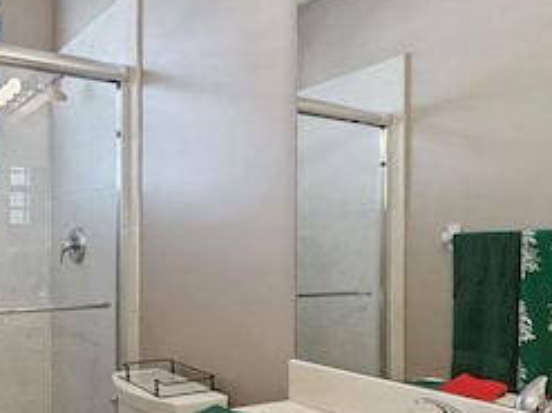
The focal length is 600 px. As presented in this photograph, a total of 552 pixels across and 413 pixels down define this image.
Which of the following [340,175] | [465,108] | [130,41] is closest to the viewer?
[465,108]

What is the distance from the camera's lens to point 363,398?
128 cm

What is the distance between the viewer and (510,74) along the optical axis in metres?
1.14

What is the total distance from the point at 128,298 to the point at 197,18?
3.29ft

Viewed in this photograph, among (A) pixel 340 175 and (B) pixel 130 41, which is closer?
(A) pixel 340 175

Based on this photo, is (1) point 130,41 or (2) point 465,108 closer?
(2) point 465,108

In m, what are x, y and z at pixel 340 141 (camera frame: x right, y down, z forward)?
(0.13, -0.14, 1.41)

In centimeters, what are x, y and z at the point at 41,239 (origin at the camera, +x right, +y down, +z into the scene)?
(-95, 13, 226)

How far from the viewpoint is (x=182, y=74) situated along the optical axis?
193cm

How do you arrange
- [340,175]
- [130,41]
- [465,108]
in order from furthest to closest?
[130,41]
[340,175]
[465,108]

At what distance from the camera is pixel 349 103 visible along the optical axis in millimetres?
1395

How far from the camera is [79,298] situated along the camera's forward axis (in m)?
2.24

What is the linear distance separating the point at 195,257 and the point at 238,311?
0.89 feet

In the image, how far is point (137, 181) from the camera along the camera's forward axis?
2152 mm

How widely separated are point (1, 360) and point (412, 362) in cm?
165

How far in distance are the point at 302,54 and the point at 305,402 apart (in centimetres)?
82

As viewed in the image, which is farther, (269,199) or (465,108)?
(269,199)

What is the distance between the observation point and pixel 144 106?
2.14 meters

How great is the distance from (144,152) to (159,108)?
0.61 ft

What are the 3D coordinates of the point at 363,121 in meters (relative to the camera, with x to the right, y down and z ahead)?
(0.17, -0.18, 1.37)

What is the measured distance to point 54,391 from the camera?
7.41 ft

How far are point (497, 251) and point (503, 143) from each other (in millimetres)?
185

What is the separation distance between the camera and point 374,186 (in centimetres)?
134
